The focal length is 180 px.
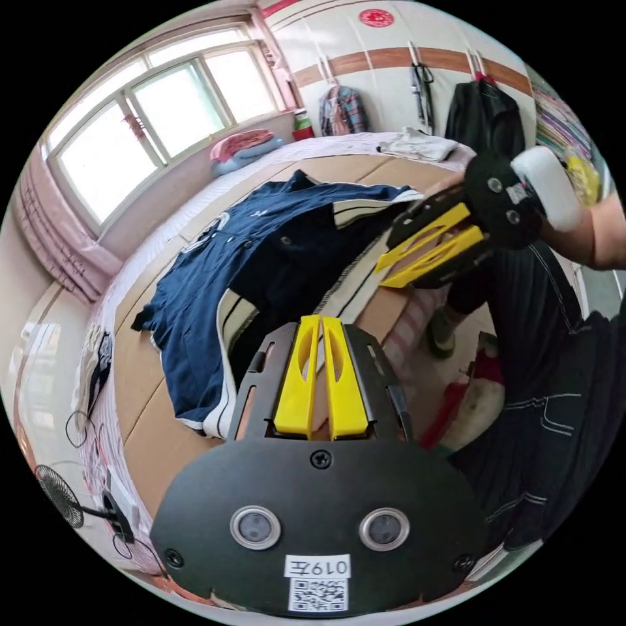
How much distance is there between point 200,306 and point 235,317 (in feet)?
0.797

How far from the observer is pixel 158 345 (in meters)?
0.398

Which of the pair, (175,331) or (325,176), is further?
(325,176)

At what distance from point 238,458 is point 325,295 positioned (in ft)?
0.939

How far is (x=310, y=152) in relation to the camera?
3.547ft

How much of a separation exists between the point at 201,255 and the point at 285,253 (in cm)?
51.8

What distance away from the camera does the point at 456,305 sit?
0.649 meters

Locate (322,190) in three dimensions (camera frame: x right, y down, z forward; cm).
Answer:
(2.3, -45.5, 56.5)

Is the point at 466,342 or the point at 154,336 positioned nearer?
the point at 154,336

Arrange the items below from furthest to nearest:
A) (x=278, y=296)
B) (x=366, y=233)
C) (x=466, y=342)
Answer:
(x=466, y=342), (x=366, y=233), (x=278, y=296)

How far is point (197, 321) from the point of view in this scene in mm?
395

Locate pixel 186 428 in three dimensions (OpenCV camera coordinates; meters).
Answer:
(-0.266, 0.226, 0.278)

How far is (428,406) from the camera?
0.815 metres

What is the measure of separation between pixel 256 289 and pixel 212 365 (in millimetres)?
179

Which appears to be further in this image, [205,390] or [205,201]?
[205,201]

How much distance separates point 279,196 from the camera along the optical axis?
649 mm

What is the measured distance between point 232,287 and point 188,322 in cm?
26.4

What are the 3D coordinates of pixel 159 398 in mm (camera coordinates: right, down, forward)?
(-391, 201, 331)

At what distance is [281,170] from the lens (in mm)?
949

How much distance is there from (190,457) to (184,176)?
10.279 feet

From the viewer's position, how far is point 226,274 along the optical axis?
17.65 inches

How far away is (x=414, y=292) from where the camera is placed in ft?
0.993

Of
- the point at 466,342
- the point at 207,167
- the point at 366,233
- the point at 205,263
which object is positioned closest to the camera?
the point at 366,233
